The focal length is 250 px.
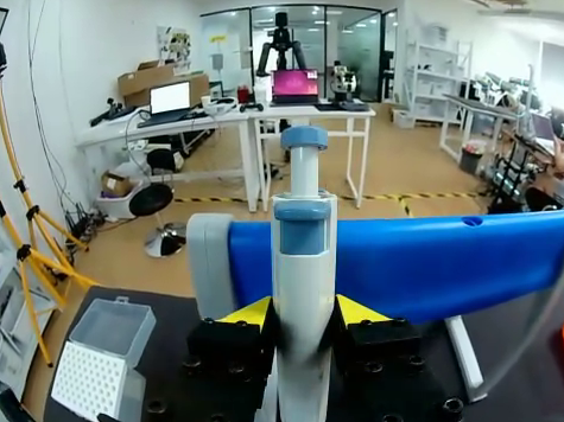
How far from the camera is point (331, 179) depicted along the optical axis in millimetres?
2251

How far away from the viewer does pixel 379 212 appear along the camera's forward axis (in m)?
1.813

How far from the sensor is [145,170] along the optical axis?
2235mm

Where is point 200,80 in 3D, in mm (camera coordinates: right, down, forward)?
(-1108, -1709, 2876)

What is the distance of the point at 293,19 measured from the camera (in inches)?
163.62

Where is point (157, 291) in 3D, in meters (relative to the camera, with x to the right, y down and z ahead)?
(-0.757, 0.484, 1.337)

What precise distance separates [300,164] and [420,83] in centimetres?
457.7

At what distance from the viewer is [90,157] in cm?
192.4

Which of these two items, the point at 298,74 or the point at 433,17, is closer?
the point at 298,74

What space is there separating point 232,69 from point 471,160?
4822mm

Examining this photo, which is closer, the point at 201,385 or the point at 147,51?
the point at 201,385

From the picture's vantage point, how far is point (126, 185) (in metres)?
1.812

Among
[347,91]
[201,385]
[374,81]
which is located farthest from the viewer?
[374,81]

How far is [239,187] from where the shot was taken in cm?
223.4

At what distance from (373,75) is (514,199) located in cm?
442.1

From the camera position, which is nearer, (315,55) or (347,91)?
(347,91)

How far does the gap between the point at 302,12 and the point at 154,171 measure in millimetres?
4439

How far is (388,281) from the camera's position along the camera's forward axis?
0.118 m

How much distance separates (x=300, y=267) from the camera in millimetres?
79

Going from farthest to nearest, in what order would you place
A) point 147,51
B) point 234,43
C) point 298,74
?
point 234,43 → point 147,51 → point 298,74

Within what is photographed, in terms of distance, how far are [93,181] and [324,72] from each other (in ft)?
15.738

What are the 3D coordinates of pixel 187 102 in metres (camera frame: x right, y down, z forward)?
(-0.713, -0.791, 1.645)

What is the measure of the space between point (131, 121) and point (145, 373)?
1.824 meters
